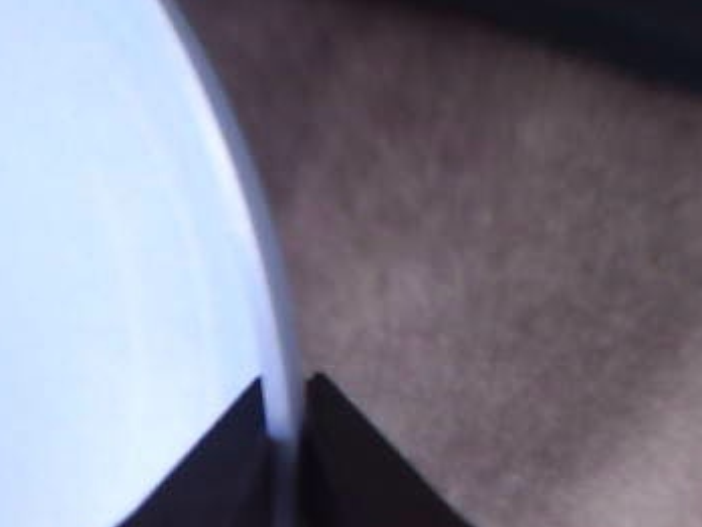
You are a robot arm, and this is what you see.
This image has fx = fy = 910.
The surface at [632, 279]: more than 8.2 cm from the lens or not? Yes
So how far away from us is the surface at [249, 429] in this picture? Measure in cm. About 10.4 cm.
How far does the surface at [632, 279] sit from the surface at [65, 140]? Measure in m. Straight line: 0.120 m.
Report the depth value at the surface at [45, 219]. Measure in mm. Approximately 146 mm.
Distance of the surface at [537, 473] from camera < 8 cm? No
